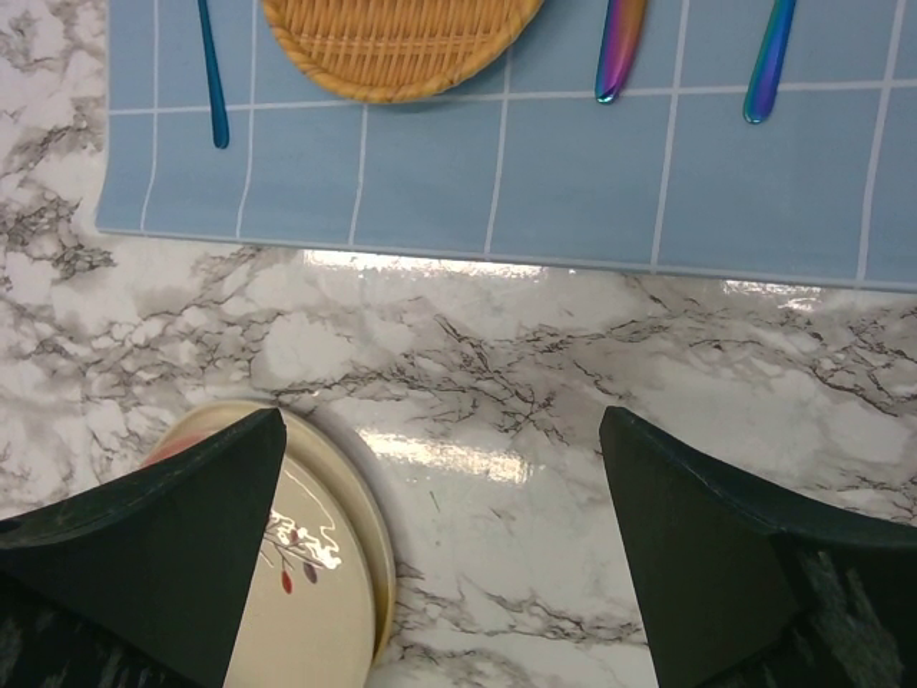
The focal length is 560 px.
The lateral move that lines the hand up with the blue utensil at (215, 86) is 148 millimetres to the left.
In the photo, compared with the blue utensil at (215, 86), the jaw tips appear lower.
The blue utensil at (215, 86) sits 353 millimetres from the camera.
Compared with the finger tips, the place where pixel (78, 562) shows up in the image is lower.
